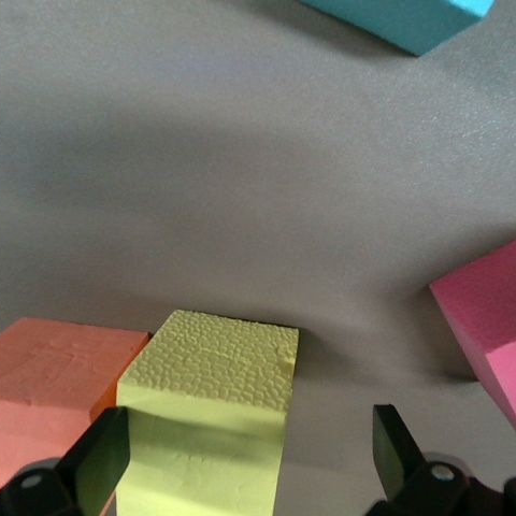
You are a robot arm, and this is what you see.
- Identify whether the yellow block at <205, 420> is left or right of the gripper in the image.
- left
